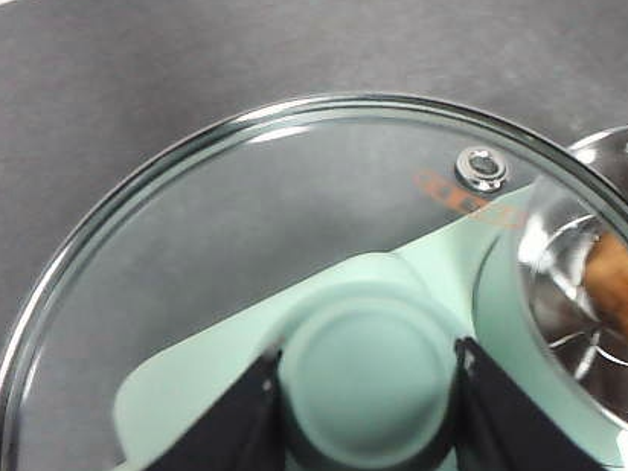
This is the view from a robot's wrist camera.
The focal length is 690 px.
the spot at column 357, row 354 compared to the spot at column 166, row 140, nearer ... the spot at column 357, row 354
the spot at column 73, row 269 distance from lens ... 16cm
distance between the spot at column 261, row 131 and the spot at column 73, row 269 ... 5cm
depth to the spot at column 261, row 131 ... 17cm
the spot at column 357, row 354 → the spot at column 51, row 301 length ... 8cm
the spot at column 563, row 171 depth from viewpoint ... 17cm
